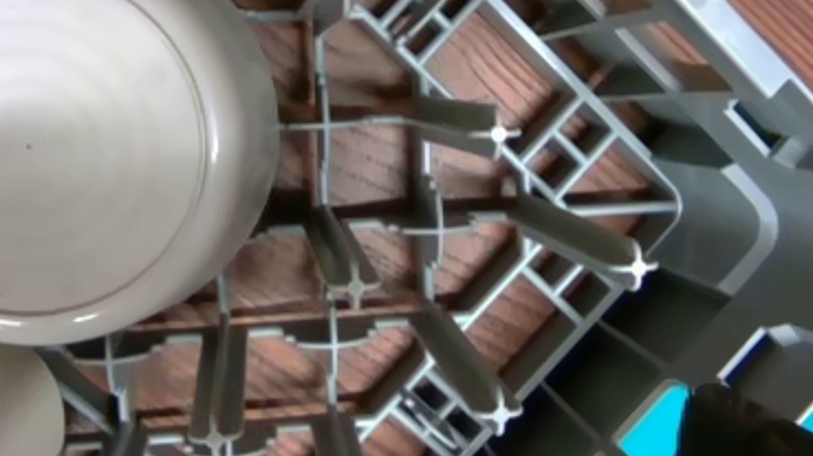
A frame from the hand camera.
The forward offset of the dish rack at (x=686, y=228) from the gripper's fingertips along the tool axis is 15.6 centimeters.
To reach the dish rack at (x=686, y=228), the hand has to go right.
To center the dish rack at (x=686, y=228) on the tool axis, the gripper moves 12.9 centimeters right and 6.6 centimeters down.
